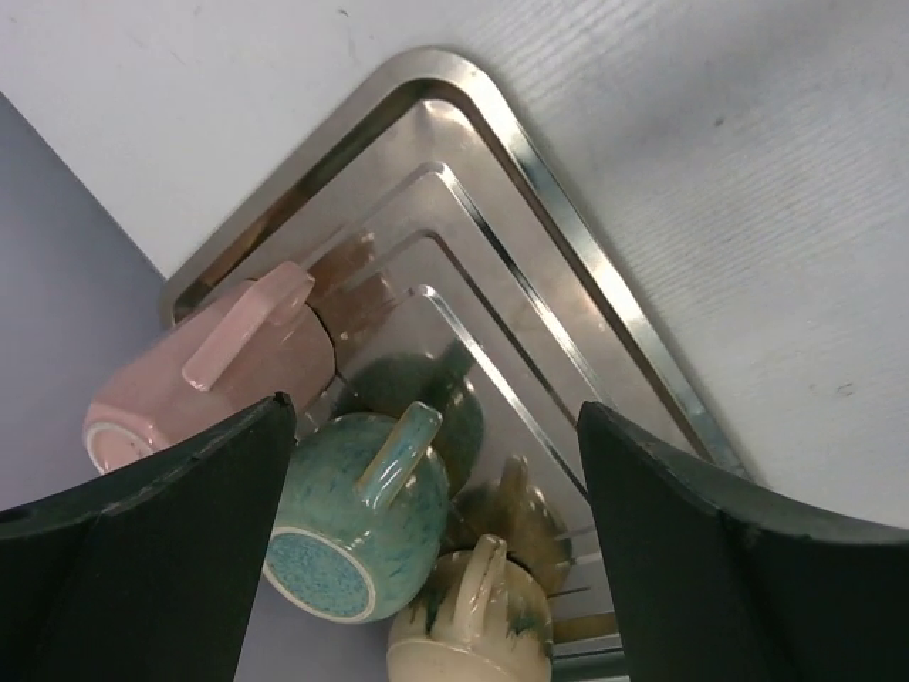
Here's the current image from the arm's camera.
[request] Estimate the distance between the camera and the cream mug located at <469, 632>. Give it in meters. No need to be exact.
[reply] About 0.30 meters
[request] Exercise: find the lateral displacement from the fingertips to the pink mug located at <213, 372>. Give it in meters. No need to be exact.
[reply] Left by 0.10 meters
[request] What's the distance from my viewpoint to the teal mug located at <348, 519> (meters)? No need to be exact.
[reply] About 0.27 meters
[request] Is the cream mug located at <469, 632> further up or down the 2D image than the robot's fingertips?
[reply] Down
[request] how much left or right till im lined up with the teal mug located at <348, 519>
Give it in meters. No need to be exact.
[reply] Left by 0.04 meters
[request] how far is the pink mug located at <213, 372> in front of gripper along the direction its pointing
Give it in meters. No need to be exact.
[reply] About 0.06 meters
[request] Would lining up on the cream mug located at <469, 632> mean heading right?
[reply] Yes
